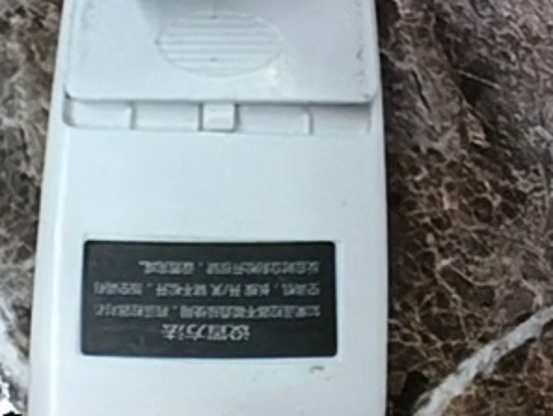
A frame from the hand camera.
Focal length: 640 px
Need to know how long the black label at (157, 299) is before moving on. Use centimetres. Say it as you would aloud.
four centimetres
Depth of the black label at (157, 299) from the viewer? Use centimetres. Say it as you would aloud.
nine centimetres
